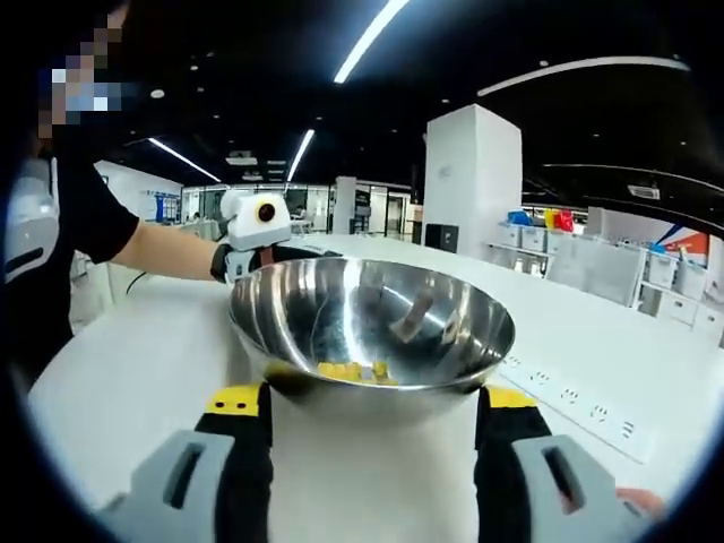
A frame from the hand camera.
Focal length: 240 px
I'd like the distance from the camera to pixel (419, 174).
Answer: 3.98 m.
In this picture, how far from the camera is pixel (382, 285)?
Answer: 0.22 m.
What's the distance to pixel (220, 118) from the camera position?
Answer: 2.84 m.
